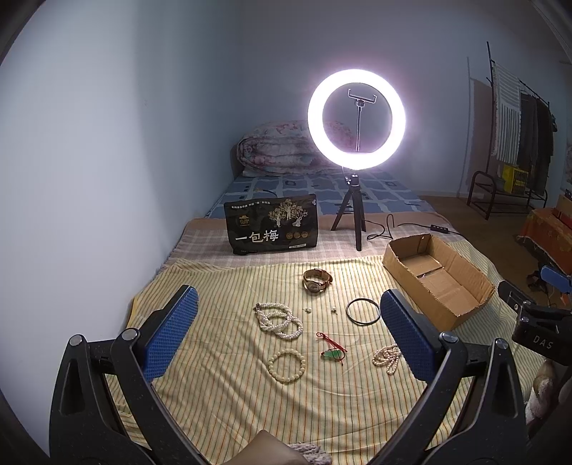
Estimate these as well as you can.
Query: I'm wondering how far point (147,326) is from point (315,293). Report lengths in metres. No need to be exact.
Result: 0.41 m
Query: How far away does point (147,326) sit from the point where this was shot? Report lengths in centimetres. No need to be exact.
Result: 7 cm
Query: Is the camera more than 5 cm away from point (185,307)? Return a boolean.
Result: true
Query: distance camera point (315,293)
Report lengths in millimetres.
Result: 453 mm
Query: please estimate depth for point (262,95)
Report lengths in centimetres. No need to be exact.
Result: 152 cm
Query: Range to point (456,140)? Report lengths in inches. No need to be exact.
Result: 63 in
